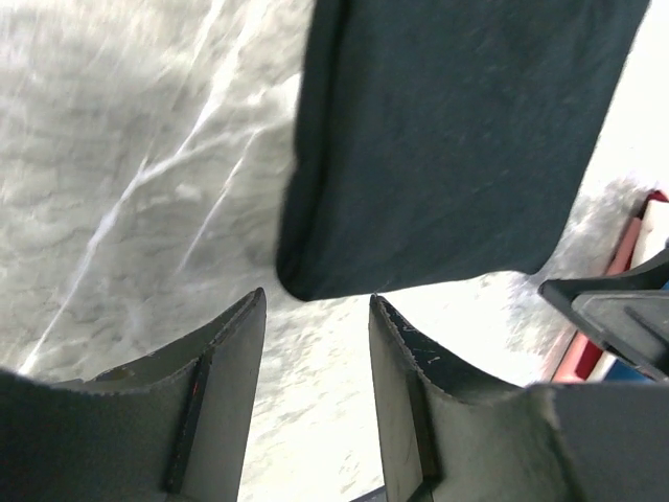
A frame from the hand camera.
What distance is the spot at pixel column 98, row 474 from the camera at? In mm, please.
52 millimeters or so.
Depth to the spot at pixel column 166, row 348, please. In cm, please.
Roughly 9 centimeters from the viewpoint.
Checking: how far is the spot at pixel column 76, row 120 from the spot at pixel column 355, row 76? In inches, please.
Approximately 4 inches.
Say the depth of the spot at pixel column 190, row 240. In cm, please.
15 centimeters, roughly.
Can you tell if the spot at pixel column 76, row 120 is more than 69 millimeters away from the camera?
Yes.
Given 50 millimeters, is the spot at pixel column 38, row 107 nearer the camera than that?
No.
